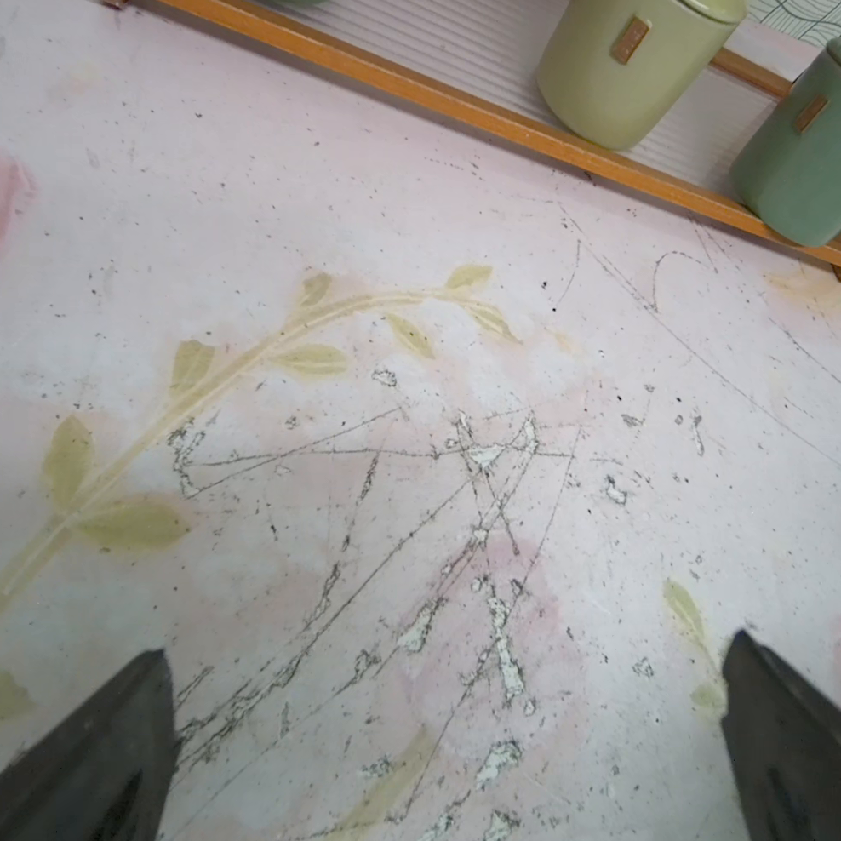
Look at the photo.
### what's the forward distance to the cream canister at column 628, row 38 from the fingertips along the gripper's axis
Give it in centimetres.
25.9 centimetres forward.

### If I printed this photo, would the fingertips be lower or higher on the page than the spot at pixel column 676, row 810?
Higher.

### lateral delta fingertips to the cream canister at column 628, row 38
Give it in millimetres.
87 millimetres right.

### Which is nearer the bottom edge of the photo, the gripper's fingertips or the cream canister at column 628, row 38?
The gripper's fingertips.

